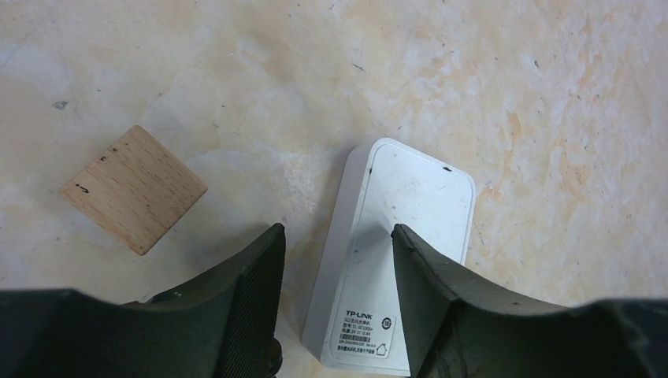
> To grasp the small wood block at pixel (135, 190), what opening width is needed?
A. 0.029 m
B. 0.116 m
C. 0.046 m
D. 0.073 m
A
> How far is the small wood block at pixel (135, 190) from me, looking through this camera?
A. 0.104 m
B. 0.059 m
A
